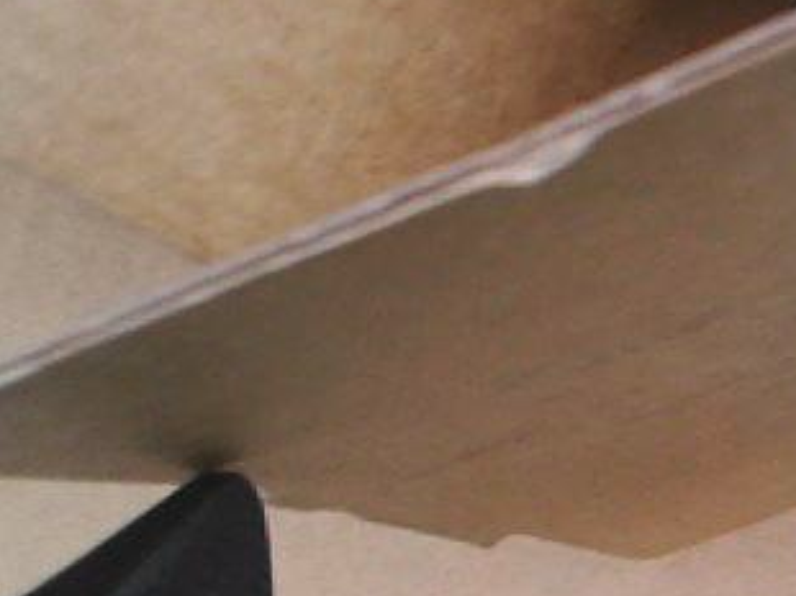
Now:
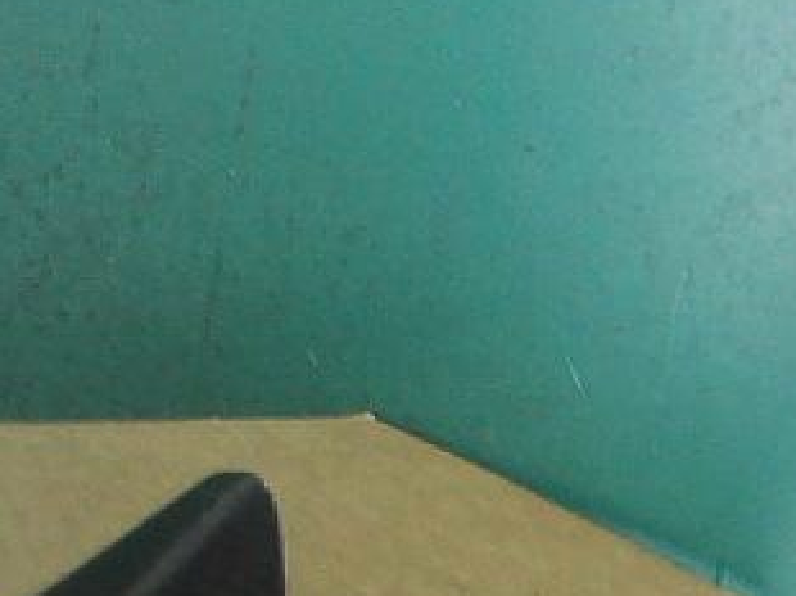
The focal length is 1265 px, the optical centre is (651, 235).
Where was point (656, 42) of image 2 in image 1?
out of view
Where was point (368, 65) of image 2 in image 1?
out of view
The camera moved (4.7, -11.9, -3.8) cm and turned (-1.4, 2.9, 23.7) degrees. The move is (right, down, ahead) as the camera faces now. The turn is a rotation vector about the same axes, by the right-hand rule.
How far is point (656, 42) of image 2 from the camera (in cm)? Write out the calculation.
Same point in image 1: out of view, so can't triangulate
Depth ≈ 29.6 cm
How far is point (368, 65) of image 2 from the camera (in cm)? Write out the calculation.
Same point in image 1: out of view, so can't triangulate
Depth ≈ 31.7 cm
